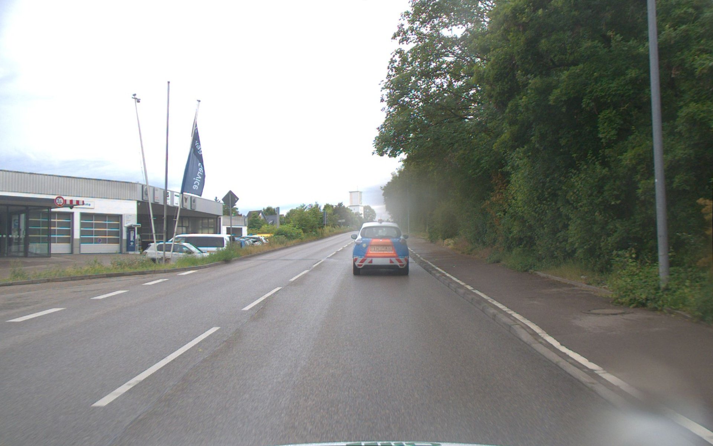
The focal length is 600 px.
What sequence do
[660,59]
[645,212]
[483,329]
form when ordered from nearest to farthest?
1. [483,329]
2. [660,59]
3. [645,212]

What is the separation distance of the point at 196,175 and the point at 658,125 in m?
18.9

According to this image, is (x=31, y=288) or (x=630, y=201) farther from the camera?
(x=31, y=288)

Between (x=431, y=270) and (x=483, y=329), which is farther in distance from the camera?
(x=431, y=270)

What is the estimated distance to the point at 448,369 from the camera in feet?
20.4

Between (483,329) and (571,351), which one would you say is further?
(483,329)

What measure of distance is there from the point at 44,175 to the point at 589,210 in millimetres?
41601

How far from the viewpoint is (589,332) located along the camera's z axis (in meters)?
7.95

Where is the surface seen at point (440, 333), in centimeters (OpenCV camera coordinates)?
(111, 152, 844)

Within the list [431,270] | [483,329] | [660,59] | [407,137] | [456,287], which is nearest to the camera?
[483,329]

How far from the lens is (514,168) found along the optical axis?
1806 cm

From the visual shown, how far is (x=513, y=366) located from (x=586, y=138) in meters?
7.57

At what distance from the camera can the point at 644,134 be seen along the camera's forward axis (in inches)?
442

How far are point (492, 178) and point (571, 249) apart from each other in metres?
10.3

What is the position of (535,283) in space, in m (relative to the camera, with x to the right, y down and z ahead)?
(3.87, 1.37, 13.41)

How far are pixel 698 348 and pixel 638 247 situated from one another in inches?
234

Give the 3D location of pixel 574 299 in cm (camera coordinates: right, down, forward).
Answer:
(382, 137, 1081)

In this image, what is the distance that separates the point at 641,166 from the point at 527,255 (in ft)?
24.7

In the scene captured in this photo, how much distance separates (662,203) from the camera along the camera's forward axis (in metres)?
10.6

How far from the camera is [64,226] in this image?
146 ft

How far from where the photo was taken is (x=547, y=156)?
14.3 metres

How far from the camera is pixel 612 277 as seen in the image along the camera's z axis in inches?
478

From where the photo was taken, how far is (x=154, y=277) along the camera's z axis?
1784cm
